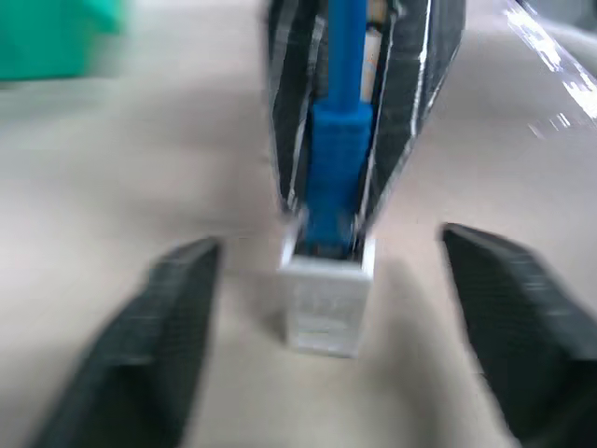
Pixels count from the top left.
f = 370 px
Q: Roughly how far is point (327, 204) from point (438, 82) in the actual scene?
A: 3.1 cm
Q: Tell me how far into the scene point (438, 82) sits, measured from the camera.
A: 7.0 cm
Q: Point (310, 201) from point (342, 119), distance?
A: 1.8 cm
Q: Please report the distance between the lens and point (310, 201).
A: 7.6 cm
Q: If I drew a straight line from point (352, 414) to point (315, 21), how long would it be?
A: 8.7 cm
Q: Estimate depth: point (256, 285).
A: 10.5 cm
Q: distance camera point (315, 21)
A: 7.5 cm
